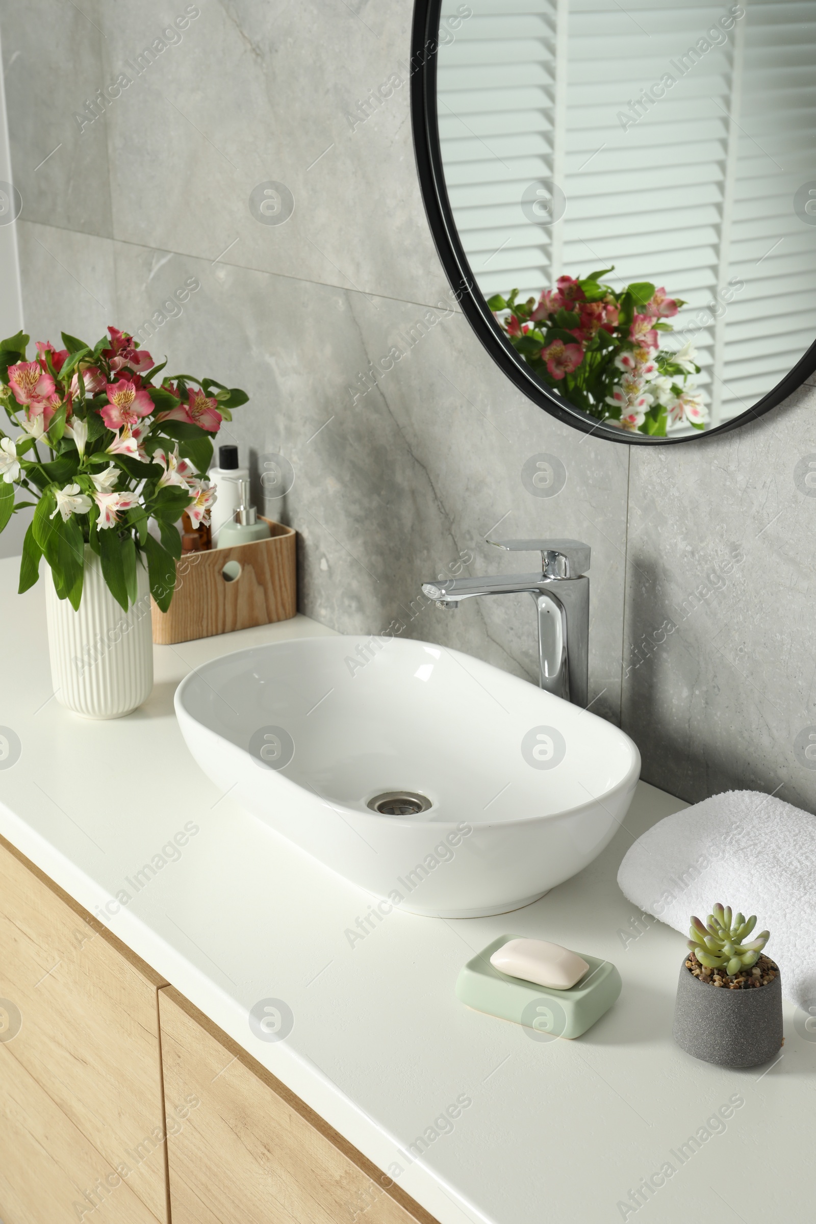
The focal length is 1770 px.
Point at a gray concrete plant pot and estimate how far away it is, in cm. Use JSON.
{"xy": [728, 1021], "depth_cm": 130.2}
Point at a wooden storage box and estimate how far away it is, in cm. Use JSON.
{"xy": [230, 589], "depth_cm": 211.1}
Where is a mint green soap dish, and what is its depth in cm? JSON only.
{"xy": [538, 998], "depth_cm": 135.4}
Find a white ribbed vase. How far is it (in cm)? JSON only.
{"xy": [100, 645], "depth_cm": 184.2}
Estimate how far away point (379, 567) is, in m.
2.053
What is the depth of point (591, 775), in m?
1.600
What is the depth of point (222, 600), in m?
2.107
